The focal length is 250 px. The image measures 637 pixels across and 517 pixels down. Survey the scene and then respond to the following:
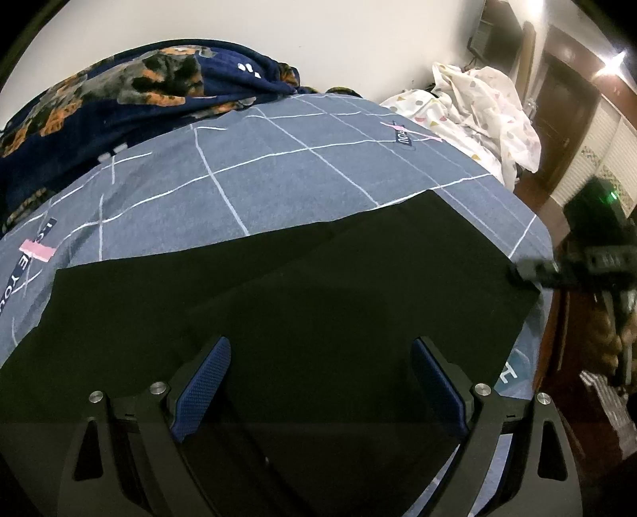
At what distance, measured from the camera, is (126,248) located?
0.494 ft

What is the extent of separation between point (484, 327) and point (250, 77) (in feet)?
1.582

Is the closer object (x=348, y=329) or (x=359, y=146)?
(x=348, y=329)

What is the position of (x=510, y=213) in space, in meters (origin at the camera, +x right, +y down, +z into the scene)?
(0.303, -0.087, 0.289)

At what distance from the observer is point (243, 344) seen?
0.374 feet

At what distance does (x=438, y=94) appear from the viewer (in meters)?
0.702

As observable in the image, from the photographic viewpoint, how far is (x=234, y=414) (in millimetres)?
94

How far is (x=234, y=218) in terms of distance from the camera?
0.612ft

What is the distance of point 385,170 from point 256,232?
0.601ft

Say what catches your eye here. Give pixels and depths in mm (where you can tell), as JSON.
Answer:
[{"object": "dark blue patterned blanket", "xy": [120, 100]}, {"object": "blue checked bedsheet", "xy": [279, 167], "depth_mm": 239}]

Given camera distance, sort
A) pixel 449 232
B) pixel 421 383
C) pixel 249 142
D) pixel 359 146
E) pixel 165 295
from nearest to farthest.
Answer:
pixel 421 383, pixel 165 295, pixel 449 232, pixel 249 142, pixel 359 146

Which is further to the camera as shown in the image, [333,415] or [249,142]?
[249,142]

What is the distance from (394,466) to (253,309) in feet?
0.367

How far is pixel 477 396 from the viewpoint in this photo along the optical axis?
0.061 metres

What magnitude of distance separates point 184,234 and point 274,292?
0.095m

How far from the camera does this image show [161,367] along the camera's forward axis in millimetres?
98

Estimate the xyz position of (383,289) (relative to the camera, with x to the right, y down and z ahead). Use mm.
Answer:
(41, 13, 150)

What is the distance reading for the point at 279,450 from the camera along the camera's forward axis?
87 millimetres
